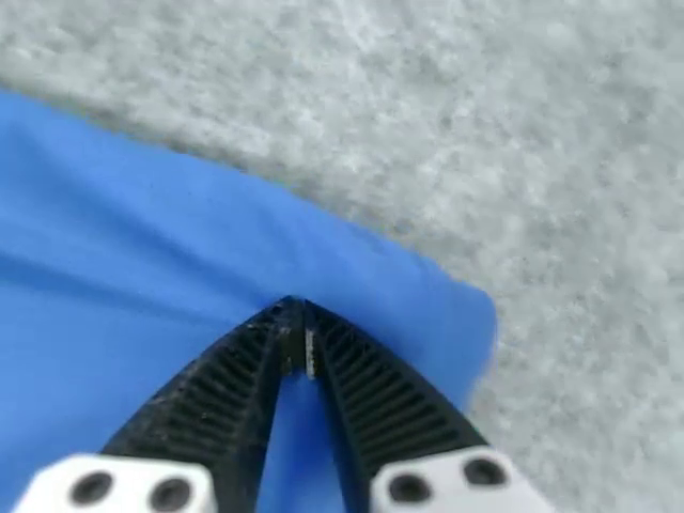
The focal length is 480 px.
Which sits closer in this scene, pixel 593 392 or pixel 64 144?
pixel 64 144

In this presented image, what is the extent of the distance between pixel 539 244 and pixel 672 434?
0.086 metres

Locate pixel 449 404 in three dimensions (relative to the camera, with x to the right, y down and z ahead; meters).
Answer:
(0.022, 0.030, 0.094)

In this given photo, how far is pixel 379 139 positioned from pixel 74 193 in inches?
2.71

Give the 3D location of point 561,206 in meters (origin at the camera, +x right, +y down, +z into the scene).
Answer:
(0.060, -0.011, 0.130)

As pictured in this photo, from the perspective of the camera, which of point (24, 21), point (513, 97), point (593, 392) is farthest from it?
point (593, 392)

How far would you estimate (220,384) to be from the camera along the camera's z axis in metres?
0.100

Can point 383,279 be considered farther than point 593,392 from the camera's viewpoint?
No

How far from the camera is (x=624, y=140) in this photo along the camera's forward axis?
12.8 cm

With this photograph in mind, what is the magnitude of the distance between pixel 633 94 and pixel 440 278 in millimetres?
68

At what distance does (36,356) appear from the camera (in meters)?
0.108

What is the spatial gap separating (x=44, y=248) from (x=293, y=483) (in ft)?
0.272

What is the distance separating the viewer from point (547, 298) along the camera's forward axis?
0.446ft

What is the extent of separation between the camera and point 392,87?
11.4 centimetres

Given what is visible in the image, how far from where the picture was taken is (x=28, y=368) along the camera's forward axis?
108 mm

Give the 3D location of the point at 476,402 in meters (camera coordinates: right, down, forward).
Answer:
(0.041, 0.044, 0.141)

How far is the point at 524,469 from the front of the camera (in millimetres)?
149

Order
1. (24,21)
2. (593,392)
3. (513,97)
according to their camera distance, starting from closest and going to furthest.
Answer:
1. (24,21)
2. (513,97)
3. (593,392)

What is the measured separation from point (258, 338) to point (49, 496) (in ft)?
0.170

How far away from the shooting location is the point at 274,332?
11.4 cm

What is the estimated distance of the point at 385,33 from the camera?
11.1cm

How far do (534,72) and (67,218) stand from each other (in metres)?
0.113
